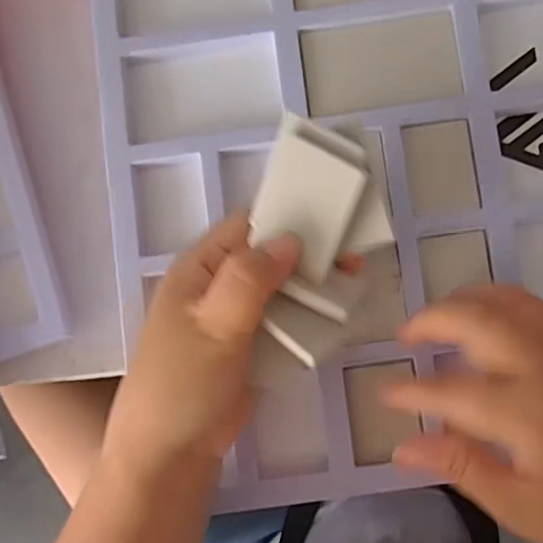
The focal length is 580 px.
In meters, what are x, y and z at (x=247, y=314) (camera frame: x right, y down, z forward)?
(-0.008, 0.019, 0.239)

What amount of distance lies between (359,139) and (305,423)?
0.150 metres

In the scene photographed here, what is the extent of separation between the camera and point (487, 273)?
12.09 inches

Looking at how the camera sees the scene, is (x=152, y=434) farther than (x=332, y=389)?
No

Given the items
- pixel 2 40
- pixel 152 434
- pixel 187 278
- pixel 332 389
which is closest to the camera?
pixel 152 434

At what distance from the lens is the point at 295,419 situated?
0.308 metres

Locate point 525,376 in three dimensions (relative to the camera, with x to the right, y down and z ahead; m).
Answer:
(0.107, 0.045, 0.227)

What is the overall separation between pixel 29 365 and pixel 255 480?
20.4cm

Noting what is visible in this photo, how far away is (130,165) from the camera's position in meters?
0.353

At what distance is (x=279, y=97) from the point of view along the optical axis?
34.8 cm

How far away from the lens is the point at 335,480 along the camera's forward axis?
30.0 cm

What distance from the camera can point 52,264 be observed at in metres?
0.433

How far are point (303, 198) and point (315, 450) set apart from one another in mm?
138

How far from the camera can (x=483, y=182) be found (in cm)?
31.7

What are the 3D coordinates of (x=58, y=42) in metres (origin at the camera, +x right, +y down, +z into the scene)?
(-0.154, -0.168, 0.487)

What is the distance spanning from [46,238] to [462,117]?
0.293 meters

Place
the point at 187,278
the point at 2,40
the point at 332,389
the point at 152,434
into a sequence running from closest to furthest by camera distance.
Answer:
the point at 152,434 → the point at 187,278 → the point at 332,389 → the point at 2,40

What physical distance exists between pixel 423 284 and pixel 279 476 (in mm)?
130

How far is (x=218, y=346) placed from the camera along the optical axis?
23.8 centimetres

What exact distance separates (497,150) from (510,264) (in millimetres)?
65

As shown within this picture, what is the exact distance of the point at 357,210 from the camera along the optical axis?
24.1 centimetres

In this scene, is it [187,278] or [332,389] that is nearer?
[187,278]
